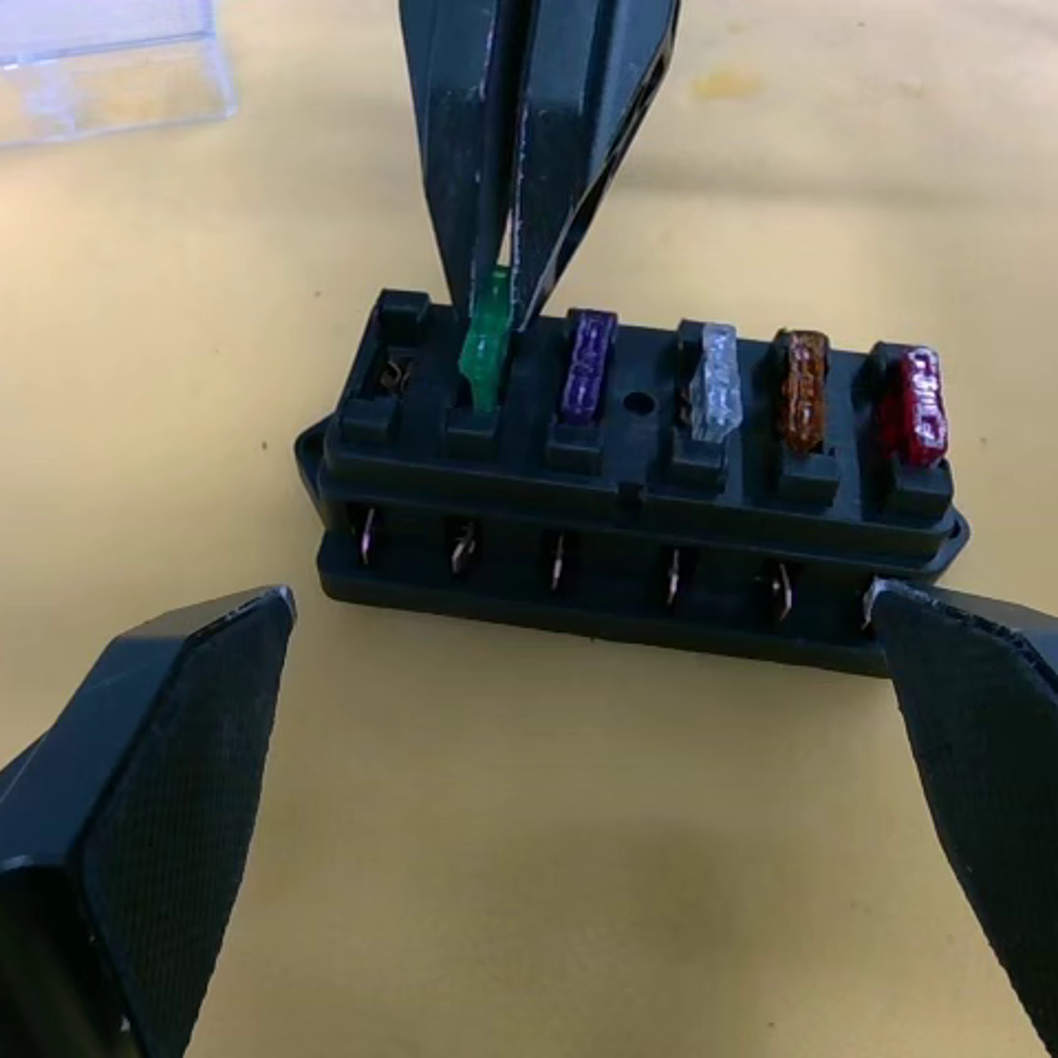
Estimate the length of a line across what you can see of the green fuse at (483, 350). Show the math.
Physical span ≈ 2.1 cm
Opposite edges: (472, 407), (502, 264)
Span in pixels = √((502 − 472)² + (407 − 264)²) = 146 px
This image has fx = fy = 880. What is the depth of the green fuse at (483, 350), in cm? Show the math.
Distance from the camera = focal length × physical span / span in pixels = 880 × 2.1 / 146 = 12.7 cm
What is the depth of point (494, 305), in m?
0.123
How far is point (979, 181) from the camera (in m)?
0.207
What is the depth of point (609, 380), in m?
0.135
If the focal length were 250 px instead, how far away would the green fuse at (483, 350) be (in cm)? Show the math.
Distance from the camera = focal length × physical span / span in pixels = 250 × 2.1 / 146 = 3.6 cm
